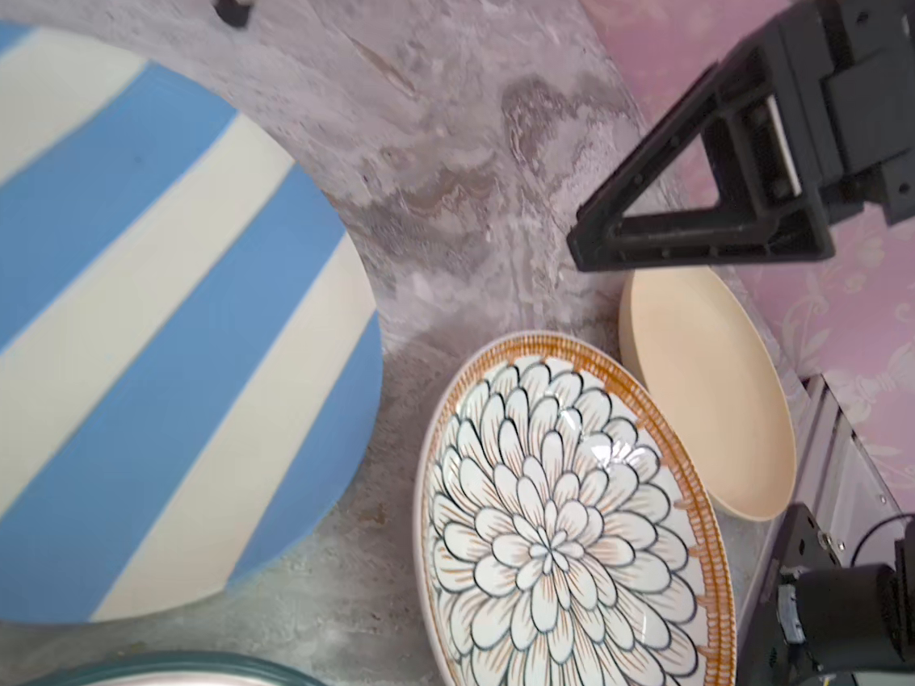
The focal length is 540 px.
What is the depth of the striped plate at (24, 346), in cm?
17.8
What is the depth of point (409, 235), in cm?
29.6
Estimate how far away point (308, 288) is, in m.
0.243
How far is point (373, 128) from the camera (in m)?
0.307
